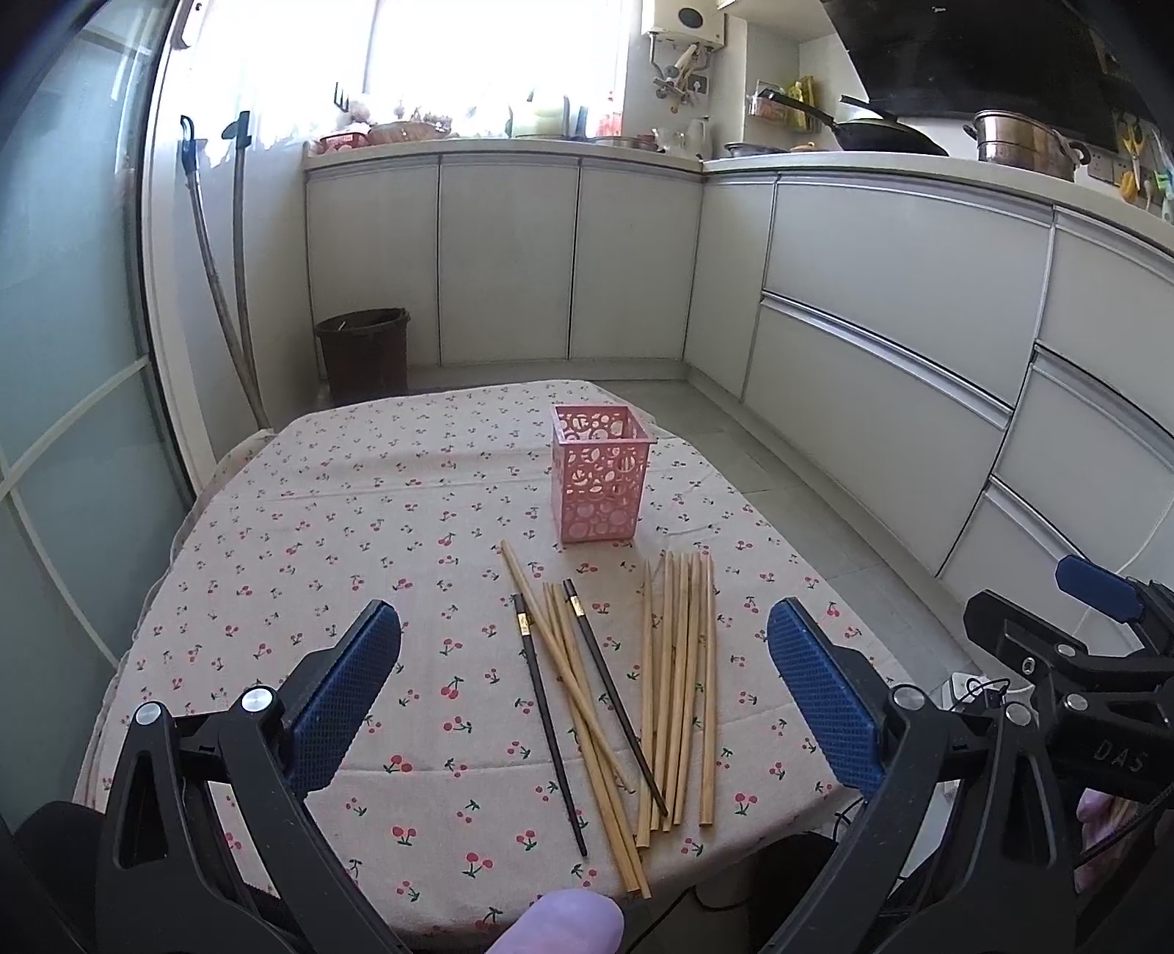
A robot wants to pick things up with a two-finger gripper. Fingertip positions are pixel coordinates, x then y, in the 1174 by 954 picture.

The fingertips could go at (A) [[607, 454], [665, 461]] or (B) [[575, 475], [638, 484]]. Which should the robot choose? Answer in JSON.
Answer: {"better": "A", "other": "finger_hits_object"}

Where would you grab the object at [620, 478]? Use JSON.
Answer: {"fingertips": [[548, 474], [658, 473]]}

